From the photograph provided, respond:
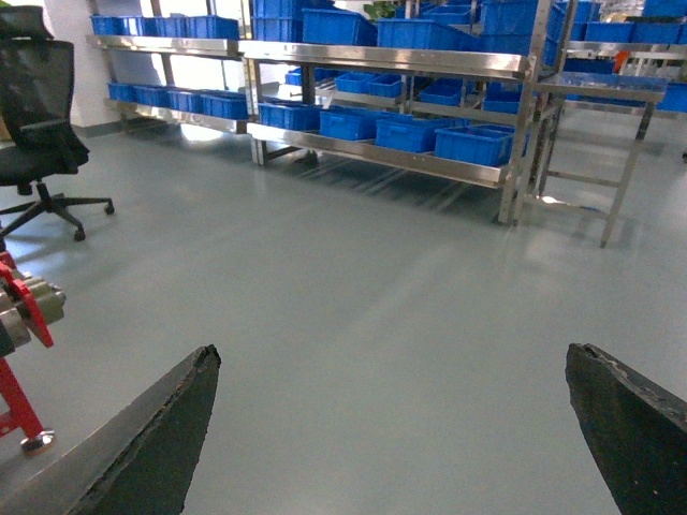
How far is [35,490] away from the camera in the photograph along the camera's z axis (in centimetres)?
6.0

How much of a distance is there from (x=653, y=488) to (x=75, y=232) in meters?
2.747

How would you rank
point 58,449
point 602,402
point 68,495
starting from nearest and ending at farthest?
1. point 68,495
2. point 602,402
3. point 58,449

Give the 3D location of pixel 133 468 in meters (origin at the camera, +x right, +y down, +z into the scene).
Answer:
(-0.034, 0.031, 0.067)

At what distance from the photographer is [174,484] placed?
0.081 meters

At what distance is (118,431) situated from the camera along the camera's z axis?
0.071 metres

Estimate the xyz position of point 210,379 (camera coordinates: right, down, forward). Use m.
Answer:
(-0.031, 0.025, 0.095)

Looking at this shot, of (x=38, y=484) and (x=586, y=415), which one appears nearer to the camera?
(x=38, y=484)

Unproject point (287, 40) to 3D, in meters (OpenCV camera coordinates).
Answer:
(-0.390, -1.392, 2.623)

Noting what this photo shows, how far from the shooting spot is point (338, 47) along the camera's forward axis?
96.36 inches

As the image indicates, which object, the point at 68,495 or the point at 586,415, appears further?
the point at 586,415

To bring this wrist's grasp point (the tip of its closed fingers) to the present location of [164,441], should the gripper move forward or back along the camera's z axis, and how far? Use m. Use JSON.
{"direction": "back", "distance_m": 0.026}

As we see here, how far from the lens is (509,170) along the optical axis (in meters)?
2.354

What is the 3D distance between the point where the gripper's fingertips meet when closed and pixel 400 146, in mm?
2618

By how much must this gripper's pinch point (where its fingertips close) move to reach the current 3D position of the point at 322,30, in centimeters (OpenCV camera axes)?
(-17.1, -137.5, 234.3)

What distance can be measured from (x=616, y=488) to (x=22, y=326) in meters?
0.664

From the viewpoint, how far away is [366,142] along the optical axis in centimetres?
271.6

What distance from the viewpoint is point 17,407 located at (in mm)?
1146

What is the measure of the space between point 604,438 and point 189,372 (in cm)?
8.5

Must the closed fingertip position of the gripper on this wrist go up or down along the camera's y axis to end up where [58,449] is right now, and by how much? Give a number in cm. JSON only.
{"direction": "down", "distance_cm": 49.6}

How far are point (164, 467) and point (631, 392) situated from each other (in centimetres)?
8.8

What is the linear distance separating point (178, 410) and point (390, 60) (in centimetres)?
252.7

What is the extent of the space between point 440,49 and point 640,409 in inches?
103.86

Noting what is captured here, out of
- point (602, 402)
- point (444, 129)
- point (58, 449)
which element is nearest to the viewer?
point (602, 402)

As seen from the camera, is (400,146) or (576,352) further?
(400,146)

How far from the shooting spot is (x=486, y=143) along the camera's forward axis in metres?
2.262

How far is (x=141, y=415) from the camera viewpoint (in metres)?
0.075
